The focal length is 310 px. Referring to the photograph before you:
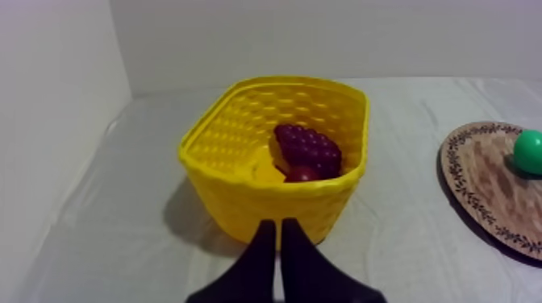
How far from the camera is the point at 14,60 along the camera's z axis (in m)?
0.296

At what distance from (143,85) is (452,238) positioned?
66.1 centimetres

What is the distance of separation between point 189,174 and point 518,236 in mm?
392

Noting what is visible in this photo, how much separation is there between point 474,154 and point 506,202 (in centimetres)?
10.5

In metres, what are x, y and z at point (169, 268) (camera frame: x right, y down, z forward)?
(-0.112, 0.127, 0.316)

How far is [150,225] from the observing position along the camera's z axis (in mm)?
369

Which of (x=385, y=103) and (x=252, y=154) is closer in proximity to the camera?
(x=252, y=154)

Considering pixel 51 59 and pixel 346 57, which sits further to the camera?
pixel 346 57

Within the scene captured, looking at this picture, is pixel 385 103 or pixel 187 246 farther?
pixel 385 103

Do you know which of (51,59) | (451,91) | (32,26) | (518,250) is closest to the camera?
(518,250)

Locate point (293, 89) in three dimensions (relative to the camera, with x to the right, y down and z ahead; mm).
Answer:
(32, -91, 433)

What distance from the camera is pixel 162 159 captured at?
1.554ft

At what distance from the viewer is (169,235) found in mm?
354

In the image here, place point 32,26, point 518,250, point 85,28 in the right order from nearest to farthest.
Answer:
point 518,250 < point 32,26 < point 85,28

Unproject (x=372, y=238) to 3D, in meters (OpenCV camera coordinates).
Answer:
(0.114, 0.096, 0.330)

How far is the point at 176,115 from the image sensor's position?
581 millimetres

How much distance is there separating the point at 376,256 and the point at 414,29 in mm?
525

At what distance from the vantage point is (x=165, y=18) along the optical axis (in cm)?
57.6

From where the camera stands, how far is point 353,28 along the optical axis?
1.977 feet

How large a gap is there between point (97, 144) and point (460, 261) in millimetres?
599

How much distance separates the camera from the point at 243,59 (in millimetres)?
635

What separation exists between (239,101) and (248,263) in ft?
1.175

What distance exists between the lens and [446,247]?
0.305 m
